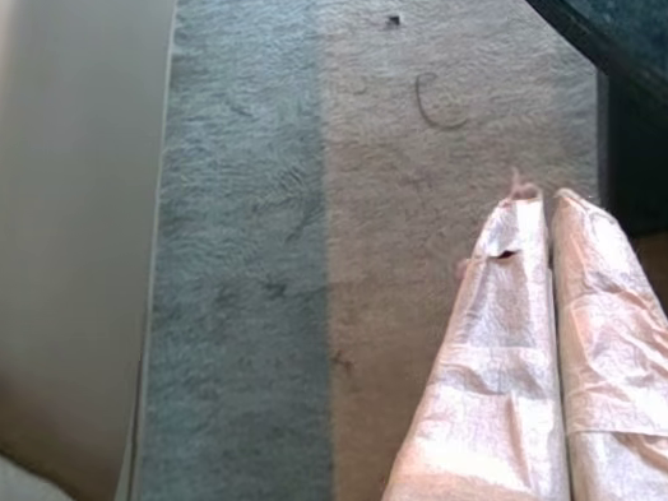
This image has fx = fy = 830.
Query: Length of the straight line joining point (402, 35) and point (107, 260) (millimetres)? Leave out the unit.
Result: 596
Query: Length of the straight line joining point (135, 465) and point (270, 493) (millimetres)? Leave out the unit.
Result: 171
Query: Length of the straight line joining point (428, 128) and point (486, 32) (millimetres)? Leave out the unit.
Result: 171
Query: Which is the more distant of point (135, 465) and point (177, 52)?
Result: point (177, 52)
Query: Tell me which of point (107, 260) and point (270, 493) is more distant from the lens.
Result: point (270, 493)
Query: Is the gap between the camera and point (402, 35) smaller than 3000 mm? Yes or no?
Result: yes
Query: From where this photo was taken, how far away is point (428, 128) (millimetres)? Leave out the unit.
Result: 949
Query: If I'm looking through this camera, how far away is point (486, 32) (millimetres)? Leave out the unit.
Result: 1020
